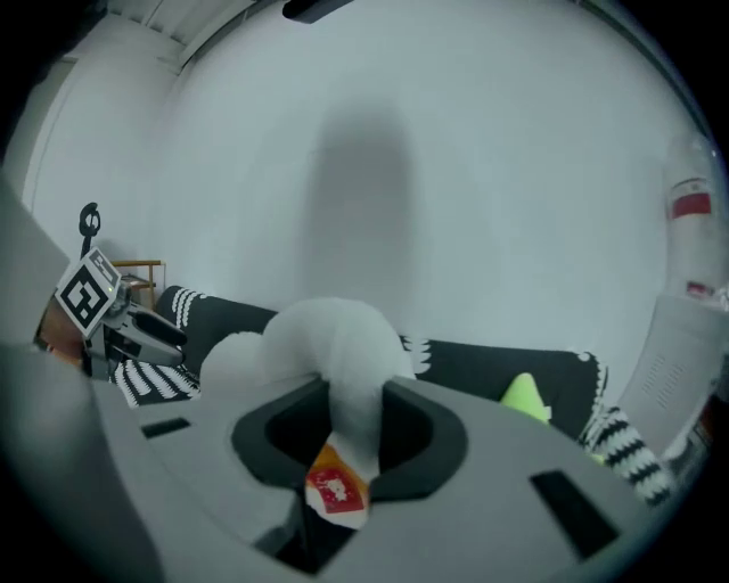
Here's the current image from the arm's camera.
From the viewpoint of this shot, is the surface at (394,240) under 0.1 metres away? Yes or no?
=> no
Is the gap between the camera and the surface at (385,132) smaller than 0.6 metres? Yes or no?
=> yes
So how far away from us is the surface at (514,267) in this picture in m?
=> 0.250 metres
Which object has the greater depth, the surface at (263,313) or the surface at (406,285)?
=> the surface at (263,313)
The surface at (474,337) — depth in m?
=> 0.289 metres
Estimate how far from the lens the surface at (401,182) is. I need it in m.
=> 0.286 metres
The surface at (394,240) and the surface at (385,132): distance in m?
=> 0.227 metres
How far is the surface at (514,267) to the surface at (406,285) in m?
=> 0.207 metres
